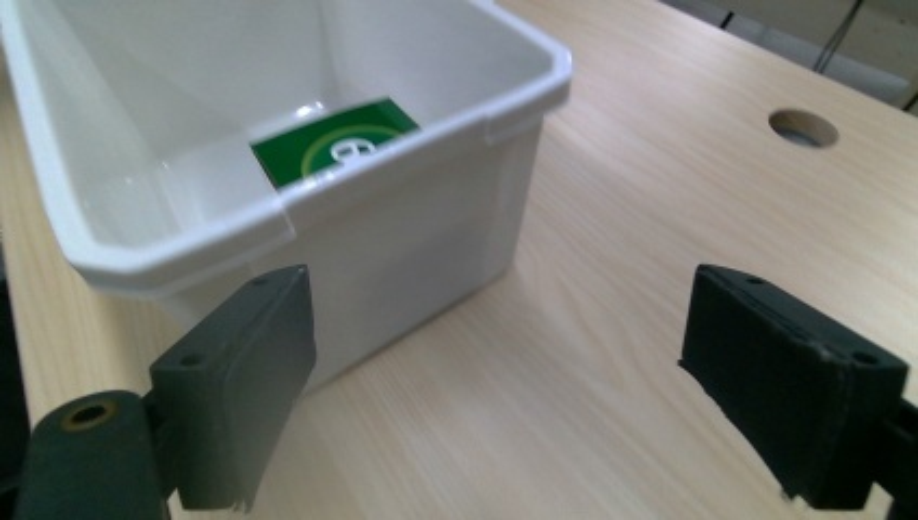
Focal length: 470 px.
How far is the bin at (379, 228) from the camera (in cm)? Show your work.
Actual size ≈ 17.2 cm
Opposite edges: (42, 196), (527, 196)
Apparent size = 527 − 42 = 485 px
Depth = focal length × actual size ÷ apparent size = 470 × 17.2 ÷ 485 = 16.7 cm
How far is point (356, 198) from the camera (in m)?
0.151
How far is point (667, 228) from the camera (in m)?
0.292
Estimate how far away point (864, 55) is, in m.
1.064
